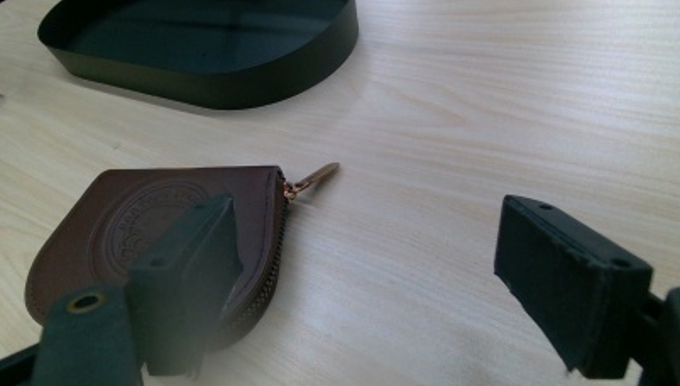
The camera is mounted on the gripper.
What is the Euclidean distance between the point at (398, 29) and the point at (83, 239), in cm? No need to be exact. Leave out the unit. 24
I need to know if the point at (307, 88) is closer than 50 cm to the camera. Yes.
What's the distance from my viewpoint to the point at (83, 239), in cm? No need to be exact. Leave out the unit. 16
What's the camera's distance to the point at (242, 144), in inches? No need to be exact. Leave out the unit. 9
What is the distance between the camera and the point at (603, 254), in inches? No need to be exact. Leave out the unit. 3
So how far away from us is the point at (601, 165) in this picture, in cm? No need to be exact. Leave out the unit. 17
